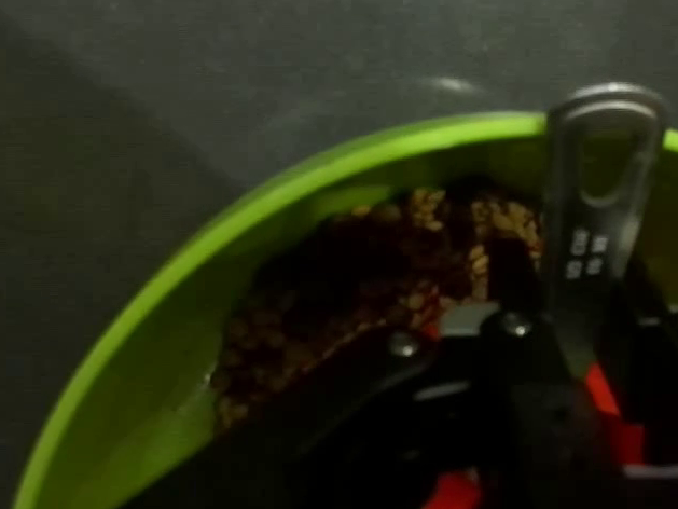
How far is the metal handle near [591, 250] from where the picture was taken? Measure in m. 0.139
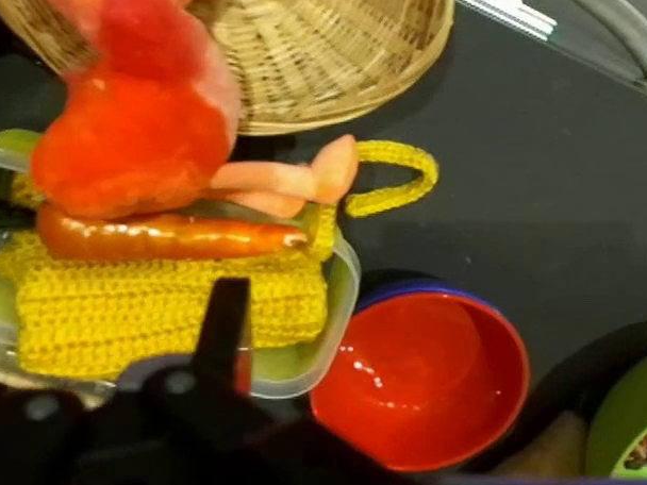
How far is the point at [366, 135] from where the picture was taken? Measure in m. 0.471
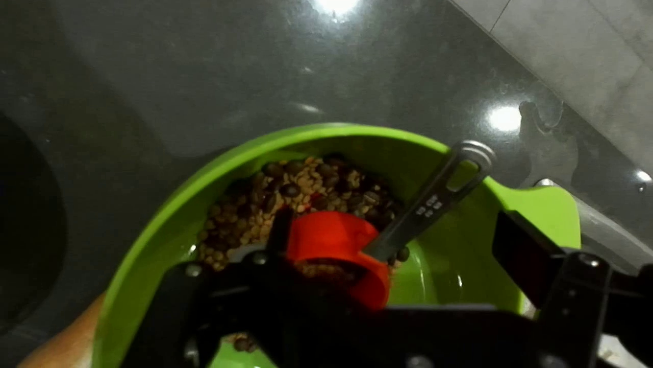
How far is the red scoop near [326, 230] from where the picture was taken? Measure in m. 0.191
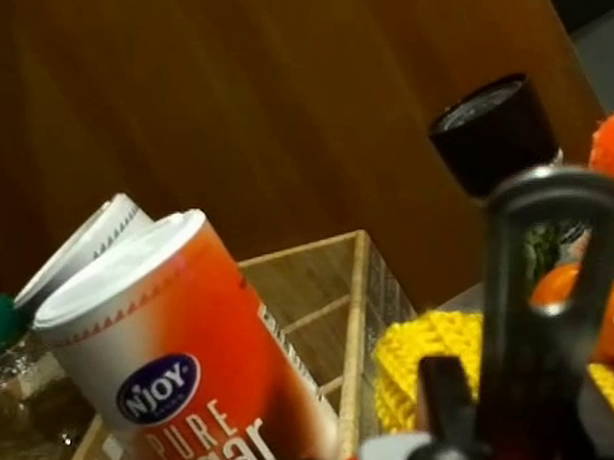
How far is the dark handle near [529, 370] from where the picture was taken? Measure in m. 0.141
